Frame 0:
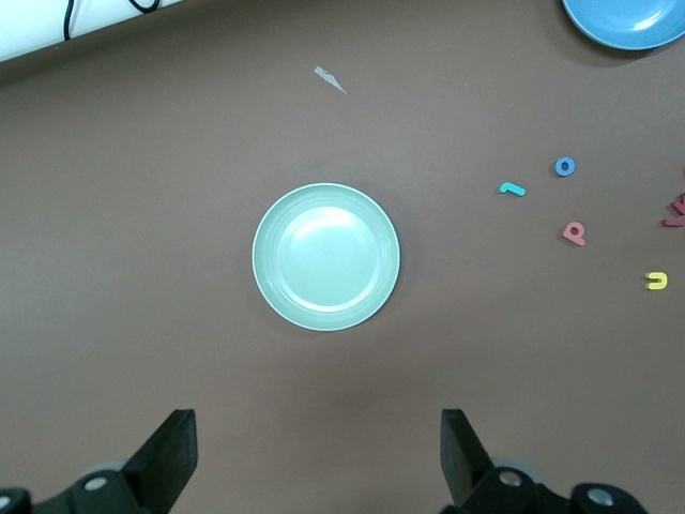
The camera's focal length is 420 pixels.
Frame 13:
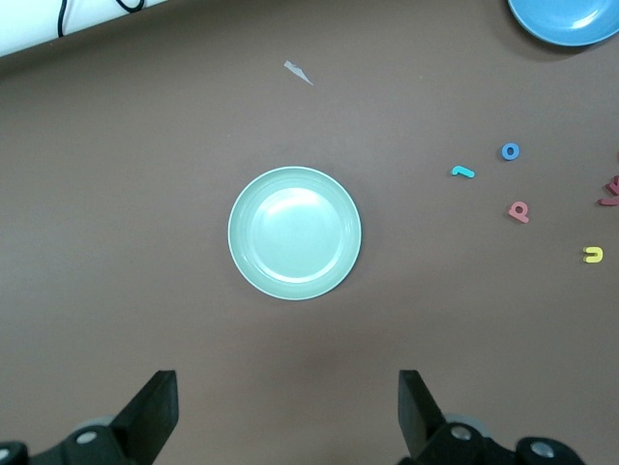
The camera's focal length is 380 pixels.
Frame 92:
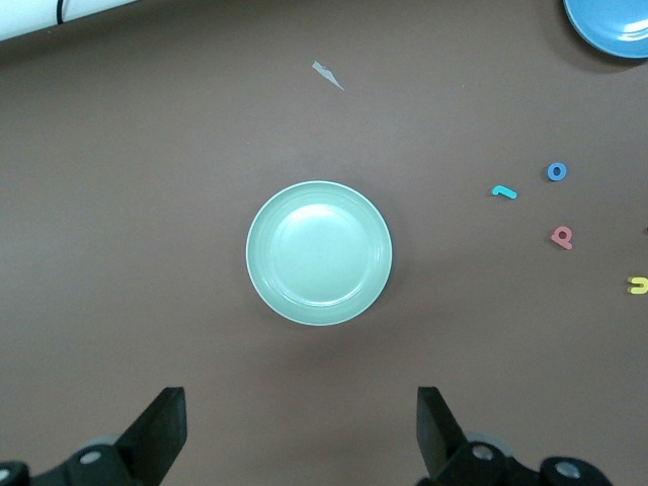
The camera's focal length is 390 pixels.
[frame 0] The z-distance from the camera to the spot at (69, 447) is 24 inches.
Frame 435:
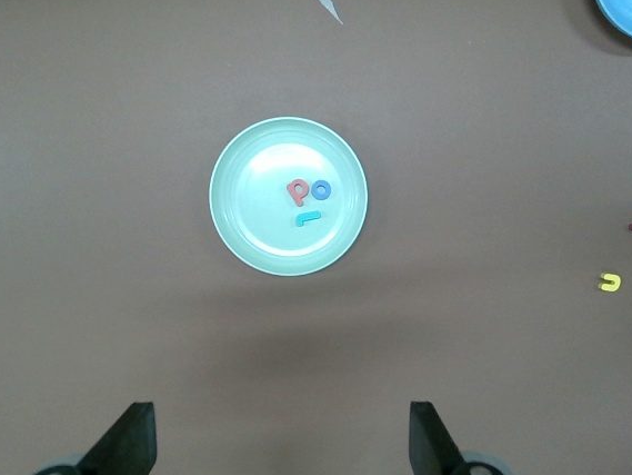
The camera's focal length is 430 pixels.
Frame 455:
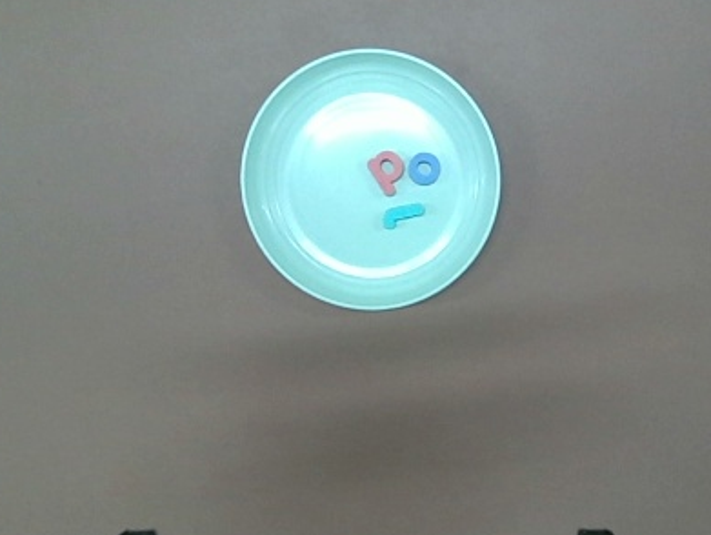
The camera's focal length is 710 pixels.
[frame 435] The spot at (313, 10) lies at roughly 21 inches from the camera.
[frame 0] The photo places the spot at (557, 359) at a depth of 22 inches.
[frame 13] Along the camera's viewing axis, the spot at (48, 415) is 24 inches out.
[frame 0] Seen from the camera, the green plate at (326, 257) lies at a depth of 22 inches.
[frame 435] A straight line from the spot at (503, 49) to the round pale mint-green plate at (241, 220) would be 16 inches long.
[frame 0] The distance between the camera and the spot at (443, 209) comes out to 22 inches.
